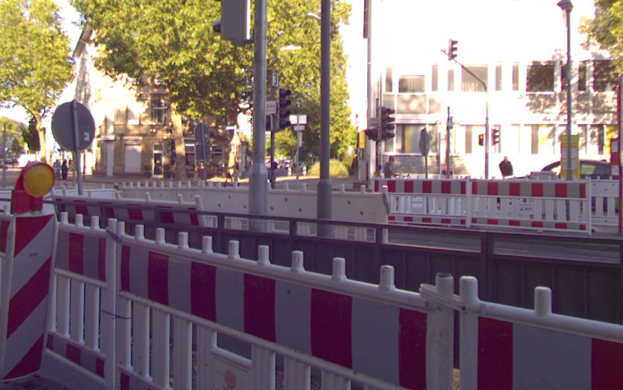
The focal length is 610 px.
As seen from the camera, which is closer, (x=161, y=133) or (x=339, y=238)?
(x=339, y=238)

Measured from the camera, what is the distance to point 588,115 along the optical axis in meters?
37.8

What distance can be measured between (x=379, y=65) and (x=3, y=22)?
1589 inches

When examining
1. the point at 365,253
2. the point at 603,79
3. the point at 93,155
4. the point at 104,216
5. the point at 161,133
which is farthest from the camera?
the point at 93,155

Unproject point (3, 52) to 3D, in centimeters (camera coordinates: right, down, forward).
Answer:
(-2921, -1306, 5380)

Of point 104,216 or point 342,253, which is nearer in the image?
point 104,216

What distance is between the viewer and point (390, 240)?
602 cm

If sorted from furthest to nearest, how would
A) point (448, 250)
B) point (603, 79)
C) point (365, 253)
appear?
1. point (603, 79)
2. point (448, 250)
3. point (365, 253)

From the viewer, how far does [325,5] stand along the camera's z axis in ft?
15.0

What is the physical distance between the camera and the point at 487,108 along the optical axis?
102 feet

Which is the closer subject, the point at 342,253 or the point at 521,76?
the point at 342,253

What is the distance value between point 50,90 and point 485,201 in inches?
2021

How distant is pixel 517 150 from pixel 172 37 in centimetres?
2195

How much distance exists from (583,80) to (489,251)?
33.3m

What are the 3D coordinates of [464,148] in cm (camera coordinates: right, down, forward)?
(939, -286, 3900)

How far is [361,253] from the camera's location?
10.2 metres

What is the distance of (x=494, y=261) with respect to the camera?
31.5ft

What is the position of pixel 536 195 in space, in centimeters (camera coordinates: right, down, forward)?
(412, -3, 1187)

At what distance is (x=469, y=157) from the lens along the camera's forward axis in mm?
38705

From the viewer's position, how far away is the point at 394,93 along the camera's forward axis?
127 ft

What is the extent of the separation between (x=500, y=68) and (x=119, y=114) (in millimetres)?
31080

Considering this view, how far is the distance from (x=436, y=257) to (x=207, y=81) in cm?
3294

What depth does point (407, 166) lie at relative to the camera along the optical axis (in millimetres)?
38879
